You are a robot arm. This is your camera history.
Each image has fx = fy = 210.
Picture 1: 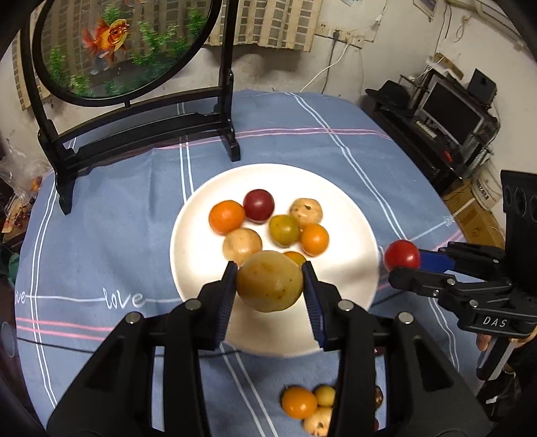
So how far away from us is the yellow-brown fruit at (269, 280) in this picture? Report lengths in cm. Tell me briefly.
The yellow-brown fruit at (269, 280) has a depth from the camera of 9.7 centimetres.
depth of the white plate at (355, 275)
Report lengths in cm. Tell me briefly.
From where the picture was taken, the white plate at (355, 275) is about 23.8 centimetres away.
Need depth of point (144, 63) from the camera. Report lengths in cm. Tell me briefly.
Point (144, 63) has a depth from the camera of 20.2 centimetres.
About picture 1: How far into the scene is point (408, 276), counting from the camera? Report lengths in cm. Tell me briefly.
The camera sees point (408, 276) at a depth of 11.6 centimetres.
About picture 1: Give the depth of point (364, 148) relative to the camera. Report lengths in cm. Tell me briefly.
Seen from the camera, point (364, 148) lies at a depth of 40.8 centimetres.
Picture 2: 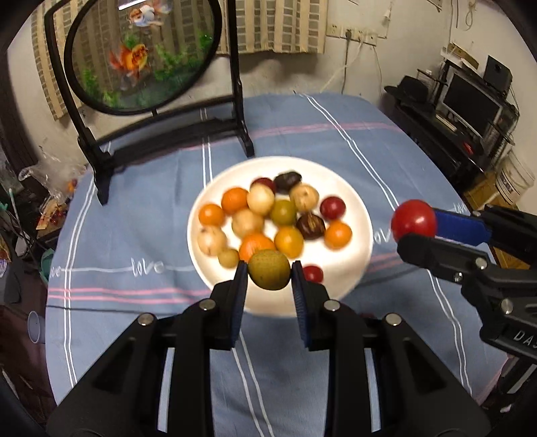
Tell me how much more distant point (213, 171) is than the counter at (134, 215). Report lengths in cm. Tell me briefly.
With the counter at (134, 215) set to zero depth, point (213, 171) sits at 6.8 centimetres.
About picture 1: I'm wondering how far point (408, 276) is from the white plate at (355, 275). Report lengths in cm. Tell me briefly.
A straight line from the white plate at (355, 275) to point (408, 276) would be 12.7 centimetres long.
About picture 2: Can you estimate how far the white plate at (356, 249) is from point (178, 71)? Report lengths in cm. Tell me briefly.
A string stretched from point (178, 71) to the white plate at (356, 249) would measure 41.7 centimetres.
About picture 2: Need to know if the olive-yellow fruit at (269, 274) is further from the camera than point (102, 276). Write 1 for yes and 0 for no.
0
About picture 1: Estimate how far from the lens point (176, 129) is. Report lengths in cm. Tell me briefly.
The estimated depth of point (176, 129) from the camera is 32.1 centimetres.
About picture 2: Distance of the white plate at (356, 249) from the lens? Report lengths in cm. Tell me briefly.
From the lens, the white plate at (356, 249) is about 26.1 centimetres away.
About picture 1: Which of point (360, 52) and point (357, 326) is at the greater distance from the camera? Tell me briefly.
Comparing point (360, 52) with point (357, 326), the object at greater depth is point (360, 52).
